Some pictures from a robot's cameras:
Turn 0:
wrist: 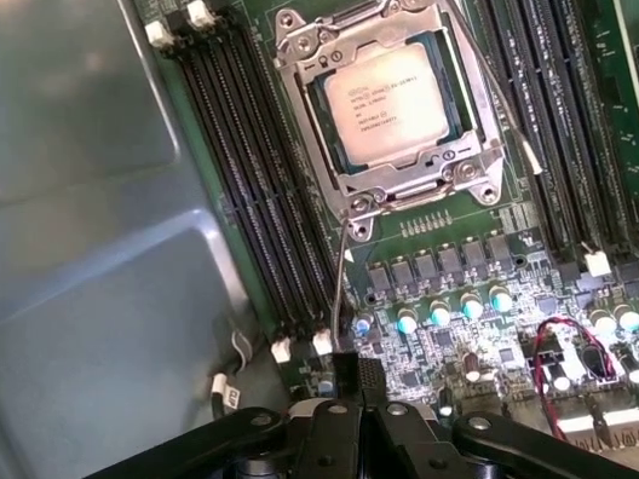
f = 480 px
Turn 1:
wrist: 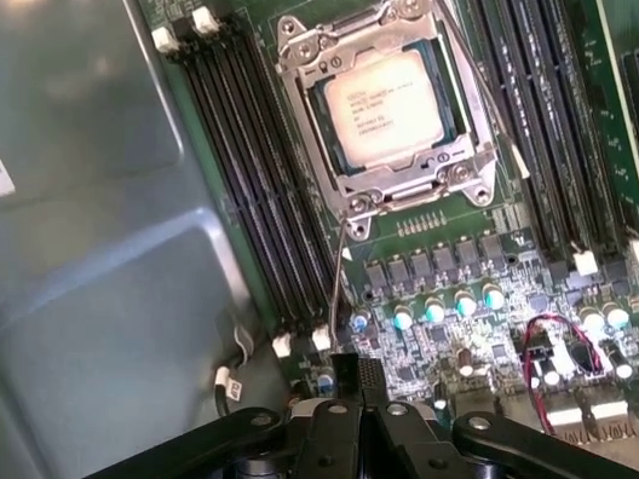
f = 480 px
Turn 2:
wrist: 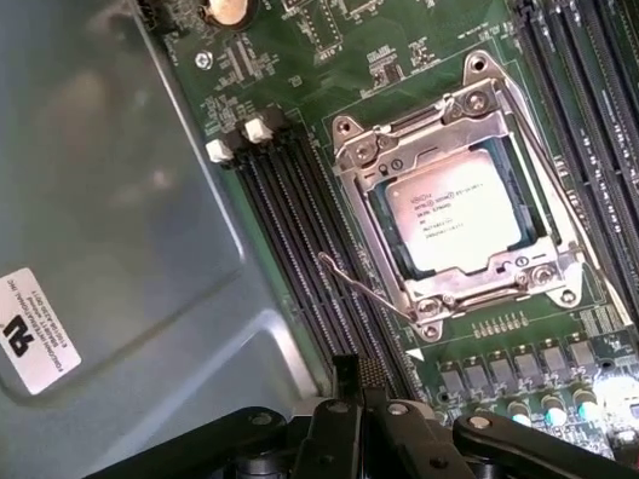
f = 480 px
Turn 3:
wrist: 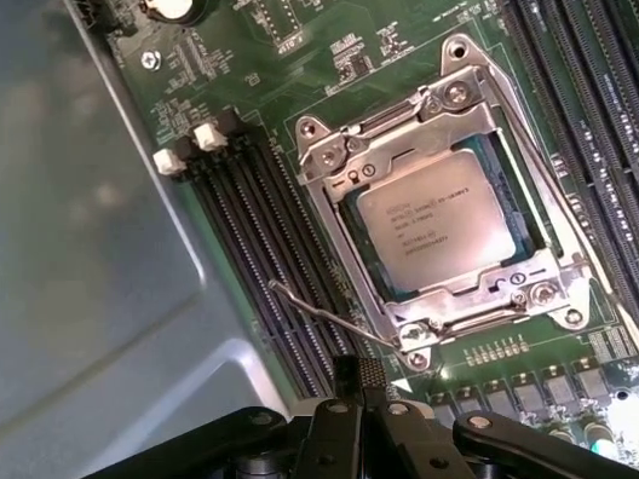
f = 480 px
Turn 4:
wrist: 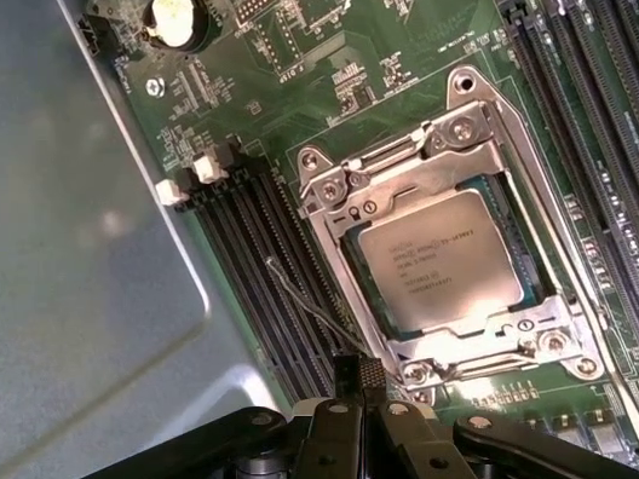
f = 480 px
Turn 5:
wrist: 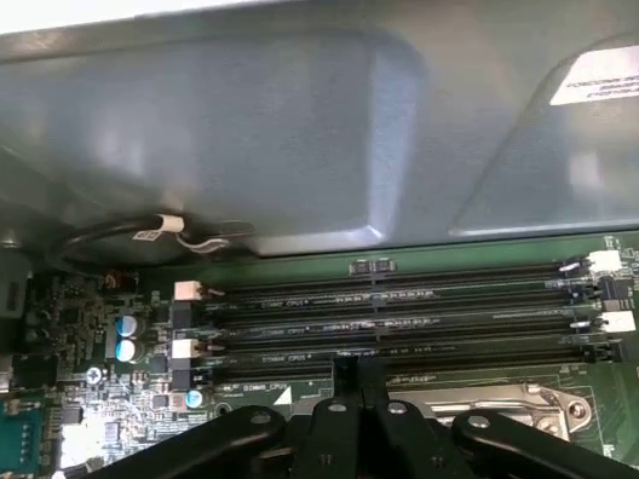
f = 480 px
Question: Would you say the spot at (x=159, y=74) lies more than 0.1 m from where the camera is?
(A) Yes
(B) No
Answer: (B) No

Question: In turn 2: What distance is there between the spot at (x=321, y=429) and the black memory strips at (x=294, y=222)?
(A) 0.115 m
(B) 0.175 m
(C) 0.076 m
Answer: (A) 0.115 m

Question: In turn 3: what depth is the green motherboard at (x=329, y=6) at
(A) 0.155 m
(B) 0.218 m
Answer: (A) 0.155 m

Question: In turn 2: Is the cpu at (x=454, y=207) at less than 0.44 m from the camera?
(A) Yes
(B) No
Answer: (A) Yes

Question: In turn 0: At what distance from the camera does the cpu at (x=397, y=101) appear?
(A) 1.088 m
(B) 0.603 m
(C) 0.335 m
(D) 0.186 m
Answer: (D) 0.186 m

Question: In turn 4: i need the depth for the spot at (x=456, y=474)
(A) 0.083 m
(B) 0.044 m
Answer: (A) 0.083 m

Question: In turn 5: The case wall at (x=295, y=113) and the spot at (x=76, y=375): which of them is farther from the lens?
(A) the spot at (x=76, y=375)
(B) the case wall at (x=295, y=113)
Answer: (A) the spot at (x=76, y=375)

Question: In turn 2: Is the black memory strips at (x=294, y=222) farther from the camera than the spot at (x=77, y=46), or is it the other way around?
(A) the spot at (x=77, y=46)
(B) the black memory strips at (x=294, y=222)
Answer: (B) the black memory strips at (x=294, y=222)

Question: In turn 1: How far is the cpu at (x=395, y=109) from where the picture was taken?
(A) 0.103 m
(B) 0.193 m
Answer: (B) 0.193 m

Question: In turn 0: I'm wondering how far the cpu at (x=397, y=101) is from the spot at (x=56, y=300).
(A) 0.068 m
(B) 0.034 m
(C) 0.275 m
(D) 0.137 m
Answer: (D) 0.137 m

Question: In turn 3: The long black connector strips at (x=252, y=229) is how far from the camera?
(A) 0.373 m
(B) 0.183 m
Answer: (B) 0.183 m

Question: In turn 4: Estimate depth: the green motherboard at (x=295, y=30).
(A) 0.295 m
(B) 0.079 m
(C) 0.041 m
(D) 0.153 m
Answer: (D) 0.153 m

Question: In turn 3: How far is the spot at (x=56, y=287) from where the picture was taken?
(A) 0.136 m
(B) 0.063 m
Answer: (A) 0.136 m

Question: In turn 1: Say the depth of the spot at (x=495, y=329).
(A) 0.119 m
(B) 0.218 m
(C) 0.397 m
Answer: (B) 0.218 m

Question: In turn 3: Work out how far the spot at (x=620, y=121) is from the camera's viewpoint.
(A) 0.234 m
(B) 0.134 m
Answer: (B) 0.134 m

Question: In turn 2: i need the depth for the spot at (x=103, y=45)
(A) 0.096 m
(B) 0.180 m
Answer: (B) 0.180 m

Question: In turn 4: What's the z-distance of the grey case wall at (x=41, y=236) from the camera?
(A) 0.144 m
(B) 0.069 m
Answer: (A) 0.144 m

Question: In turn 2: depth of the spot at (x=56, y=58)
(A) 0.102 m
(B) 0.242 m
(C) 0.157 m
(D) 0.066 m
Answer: (C) 0.157 m

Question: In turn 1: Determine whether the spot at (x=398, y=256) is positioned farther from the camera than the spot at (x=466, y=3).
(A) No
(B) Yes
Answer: (B) Yes

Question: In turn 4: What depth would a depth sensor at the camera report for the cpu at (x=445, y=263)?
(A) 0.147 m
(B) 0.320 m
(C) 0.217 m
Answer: (A) 0.147 m

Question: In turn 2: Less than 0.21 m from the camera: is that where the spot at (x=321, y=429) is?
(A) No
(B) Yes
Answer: (B) Yes

